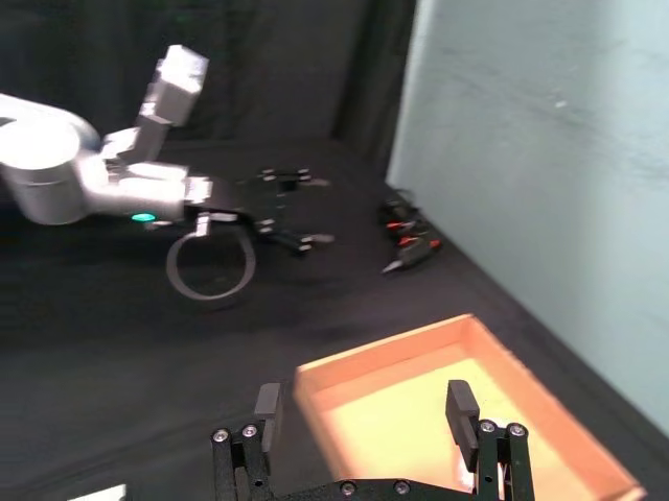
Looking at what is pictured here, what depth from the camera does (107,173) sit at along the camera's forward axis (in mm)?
363

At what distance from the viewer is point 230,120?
0.879m

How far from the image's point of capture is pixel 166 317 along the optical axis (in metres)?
0.420

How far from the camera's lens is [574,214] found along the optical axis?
2.436 feet

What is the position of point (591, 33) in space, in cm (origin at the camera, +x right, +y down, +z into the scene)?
(42.5, -36.0, 67.4)

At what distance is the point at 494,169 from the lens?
35.12 inches

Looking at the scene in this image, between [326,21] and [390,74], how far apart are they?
23.2cm

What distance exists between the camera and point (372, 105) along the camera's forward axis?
1031 millimetres

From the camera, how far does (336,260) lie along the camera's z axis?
547 mm

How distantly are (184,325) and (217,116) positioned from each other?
58.1cm

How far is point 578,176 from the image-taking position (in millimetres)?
725

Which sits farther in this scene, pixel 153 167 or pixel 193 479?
pixel 153 167

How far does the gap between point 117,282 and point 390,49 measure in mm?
813

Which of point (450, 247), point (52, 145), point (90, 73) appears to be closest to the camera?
point (52, 145)

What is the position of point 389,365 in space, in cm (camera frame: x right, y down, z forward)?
(5.7, 11.6, 41.8)

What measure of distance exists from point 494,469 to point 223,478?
0.261 feet

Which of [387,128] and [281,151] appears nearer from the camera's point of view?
[281,151]

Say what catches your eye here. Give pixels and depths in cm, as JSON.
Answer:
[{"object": "box", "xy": [369, 358], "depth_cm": 39.2}]
